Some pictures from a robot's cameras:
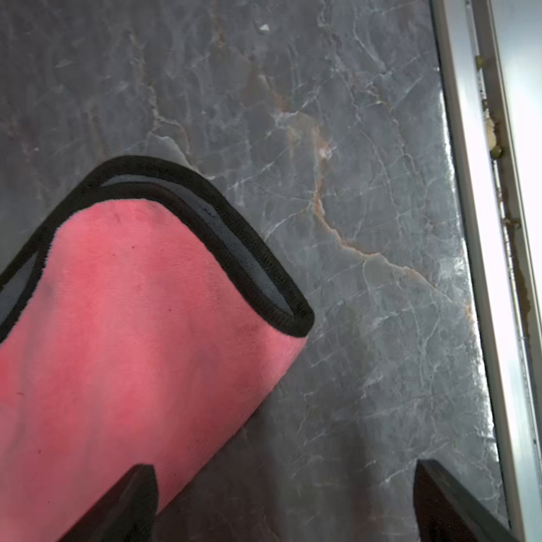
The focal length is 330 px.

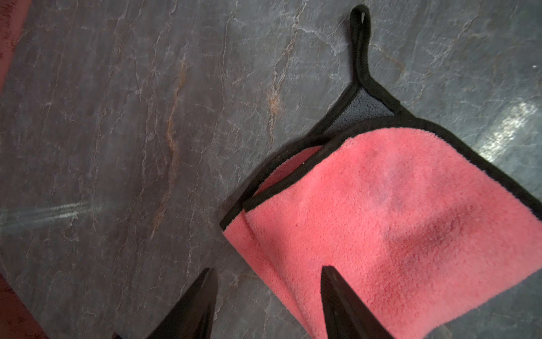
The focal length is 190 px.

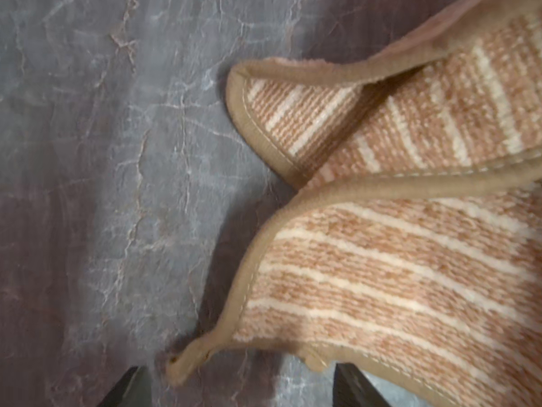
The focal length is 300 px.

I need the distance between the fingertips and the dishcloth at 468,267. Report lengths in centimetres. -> 8.6
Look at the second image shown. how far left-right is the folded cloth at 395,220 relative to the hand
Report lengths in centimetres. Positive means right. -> 9.2
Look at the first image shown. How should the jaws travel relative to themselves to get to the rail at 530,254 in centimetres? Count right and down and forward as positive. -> (10.4, -3.8, 6.9)
